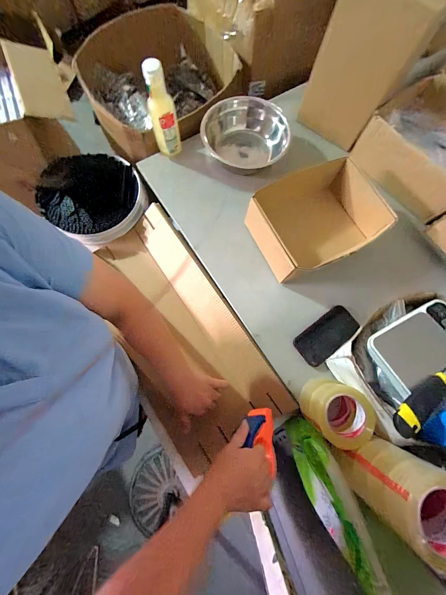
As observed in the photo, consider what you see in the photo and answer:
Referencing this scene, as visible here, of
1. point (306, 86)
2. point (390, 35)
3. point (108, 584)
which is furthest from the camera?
point (306, 86)

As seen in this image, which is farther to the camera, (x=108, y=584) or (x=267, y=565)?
(x=267, y=565)

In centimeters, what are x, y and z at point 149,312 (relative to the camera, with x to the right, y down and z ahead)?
(-13.8, 2.9, 41.1)

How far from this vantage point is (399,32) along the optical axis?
0.501 m

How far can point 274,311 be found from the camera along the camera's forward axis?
1.749 ft

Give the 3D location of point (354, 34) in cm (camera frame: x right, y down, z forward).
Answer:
(31.6, -63.3, 52.4)

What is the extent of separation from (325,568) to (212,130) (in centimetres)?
114.2

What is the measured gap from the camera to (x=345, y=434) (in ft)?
1.419

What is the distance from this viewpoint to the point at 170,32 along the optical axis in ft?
2.664

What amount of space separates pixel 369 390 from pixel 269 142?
0.694 meters

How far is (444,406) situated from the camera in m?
0.400

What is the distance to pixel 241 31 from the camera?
70.8cm

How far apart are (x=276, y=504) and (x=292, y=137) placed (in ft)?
3.739

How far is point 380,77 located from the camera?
60.1 cm

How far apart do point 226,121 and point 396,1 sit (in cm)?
42.1

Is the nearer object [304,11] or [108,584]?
[108,584]

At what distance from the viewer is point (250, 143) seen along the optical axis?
0.690m

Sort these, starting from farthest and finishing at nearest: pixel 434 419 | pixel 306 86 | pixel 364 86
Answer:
1. pixel 306 86
2. pixel 364 86
3. pixel 434 419

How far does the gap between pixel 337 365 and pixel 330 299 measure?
0.170 m

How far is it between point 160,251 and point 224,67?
762 millimetres

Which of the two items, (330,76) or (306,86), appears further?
(306,86)

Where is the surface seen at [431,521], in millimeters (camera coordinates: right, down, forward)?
(310, 333, 324)

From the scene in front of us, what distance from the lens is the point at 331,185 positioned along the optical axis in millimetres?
566
